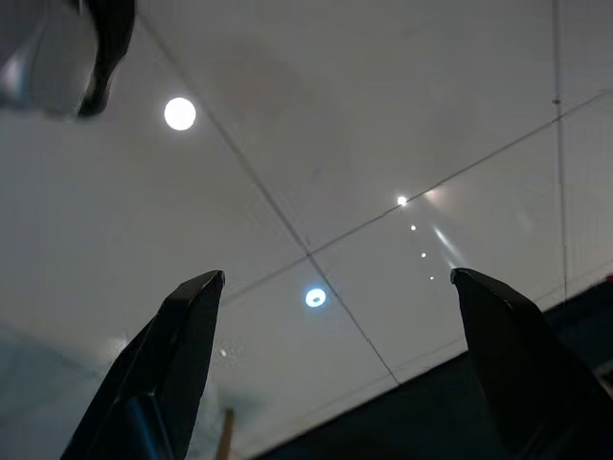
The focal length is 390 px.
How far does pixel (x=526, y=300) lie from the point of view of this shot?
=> 87 millimeters
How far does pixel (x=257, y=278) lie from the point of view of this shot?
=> 813 millimeters
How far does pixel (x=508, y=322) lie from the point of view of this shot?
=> 81 millimeters
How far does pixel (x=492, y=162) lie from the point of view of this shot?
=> 793 millimeters
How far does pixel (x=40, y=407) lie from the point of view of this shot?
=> 878 millimeters
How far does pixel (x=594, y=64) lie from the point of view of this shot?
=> 776 millimeters
